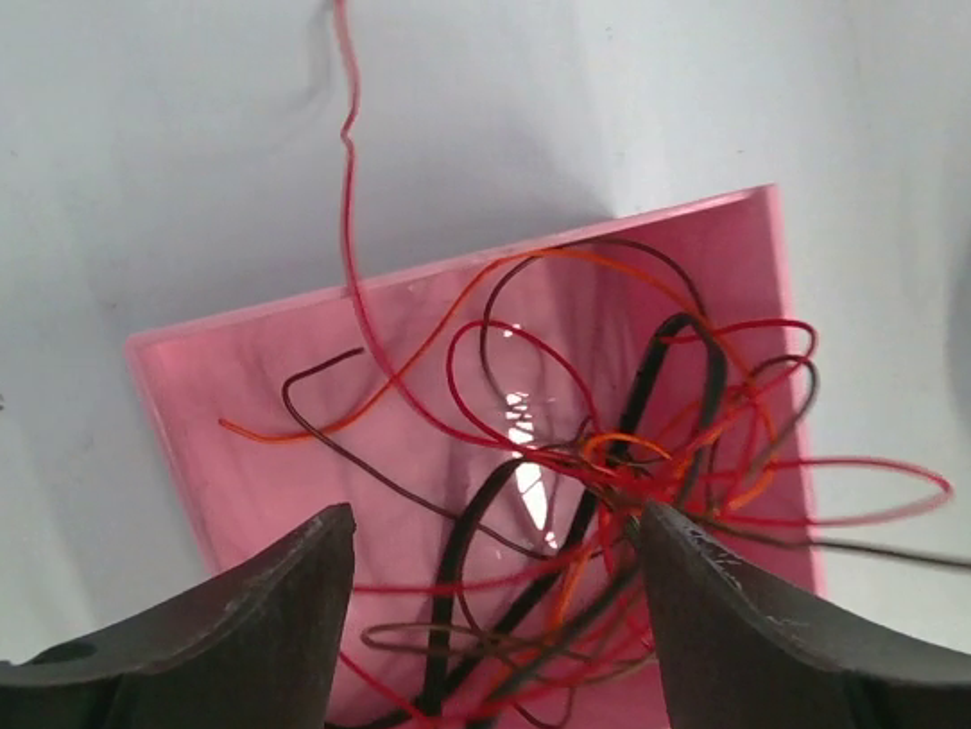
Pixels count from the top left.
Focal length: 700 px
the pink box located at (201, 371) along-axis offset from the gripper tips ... 58 mm.
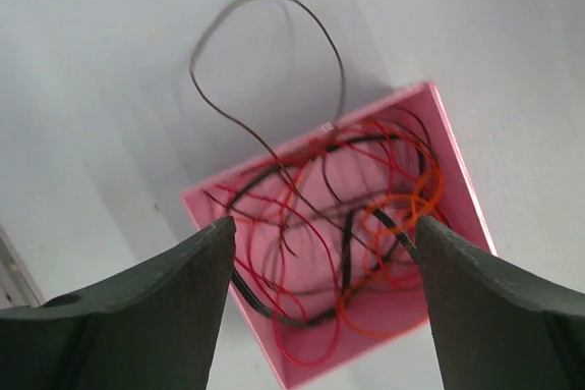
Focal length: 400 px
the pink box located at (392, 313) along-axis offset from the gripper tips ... 23 mm.
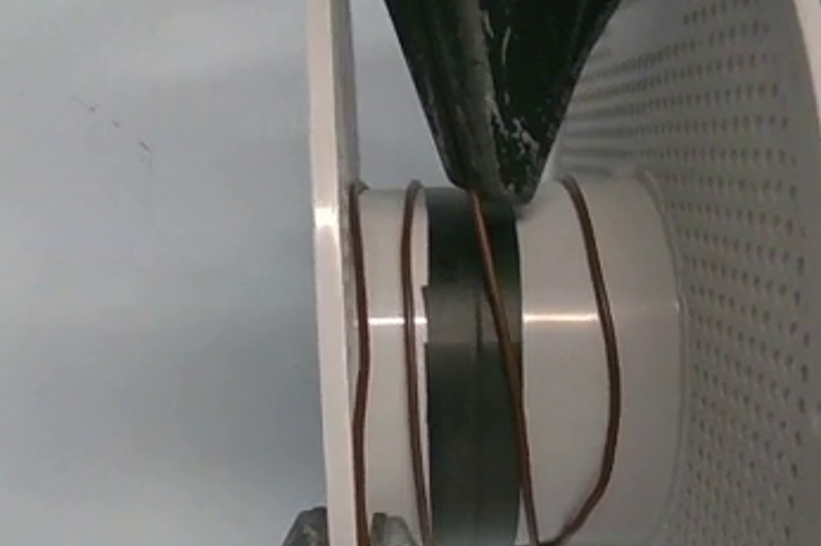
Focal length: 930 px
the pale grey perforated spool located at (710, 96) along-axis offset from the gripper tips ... 68 mm.
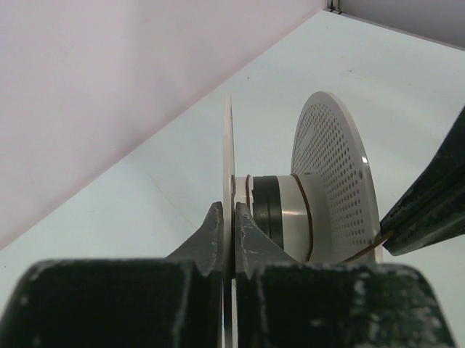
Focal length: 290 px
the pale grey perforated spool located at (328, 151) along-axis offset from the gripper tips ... 42 mm.
